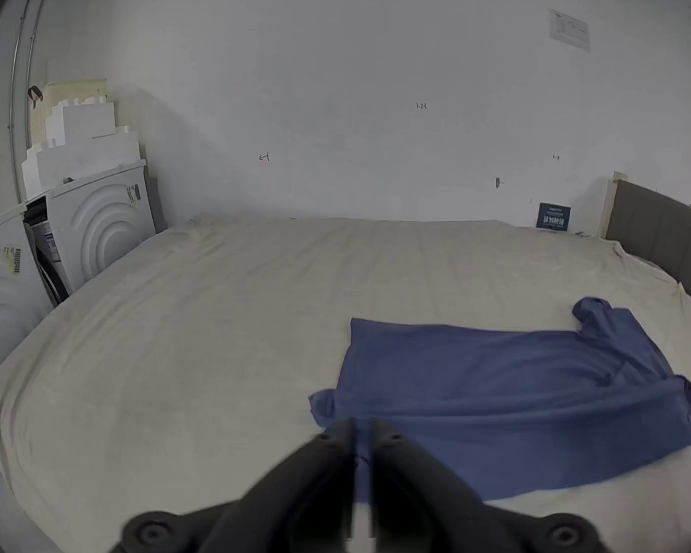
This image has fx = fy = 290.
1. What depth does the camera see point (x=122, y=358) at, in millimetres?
I'd say 401 millimetres.
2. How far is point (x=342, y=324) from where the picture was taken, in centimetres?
Roughly 48.6 centimetres.
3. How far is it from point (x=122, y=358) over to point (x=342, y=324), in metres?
It comes to 0.415 metres.
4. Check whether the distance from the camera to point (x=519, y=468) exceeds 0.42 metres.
no
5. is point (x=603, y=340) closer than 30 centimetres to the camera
no
